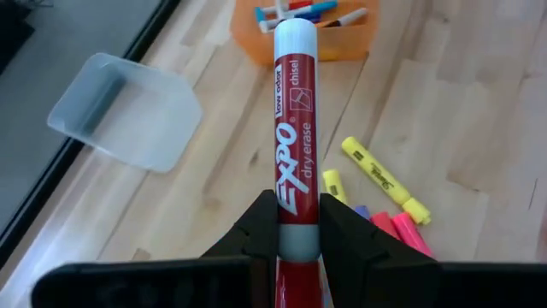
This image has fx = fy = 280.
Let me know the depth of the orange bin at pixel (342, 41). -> Around 35.3 centimetres.
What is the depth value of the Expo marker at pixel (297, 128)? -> Maybe 9.7 centimetres.
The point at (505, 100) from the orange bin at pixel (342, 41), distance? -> approx 20.8 centimetres
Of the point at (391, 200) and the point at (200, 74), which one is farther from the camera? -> The point at (200, 74) is the farther one.
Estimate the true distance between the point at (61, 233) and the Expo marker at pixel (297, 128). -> I get 43.8 centimetres.
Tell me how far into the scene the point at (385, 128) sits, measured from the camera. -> Approximately 34.5 centimetres.
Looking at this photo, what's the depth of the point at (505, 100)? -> The point at (505, 100) sits about 32.7 centimetres away.
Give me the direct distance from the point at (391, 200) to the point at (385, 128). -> I'd say 9.1 centimetres.
